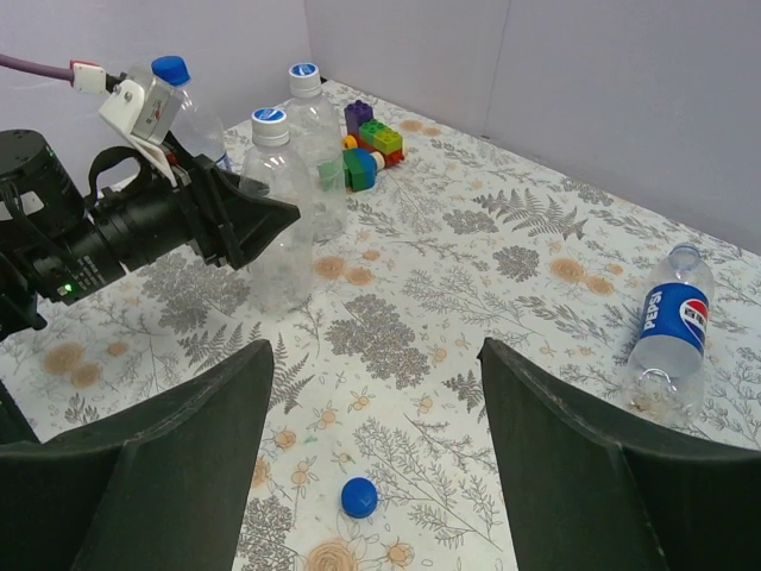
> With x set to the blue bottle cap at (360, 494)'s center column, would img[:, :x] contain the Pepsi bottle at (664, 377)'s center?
no
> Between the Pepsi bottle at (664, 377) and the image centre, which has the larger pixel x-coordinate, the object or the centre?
the object
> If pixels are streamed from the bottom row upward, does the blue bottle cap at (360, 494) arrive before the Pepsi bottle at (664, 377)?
yes
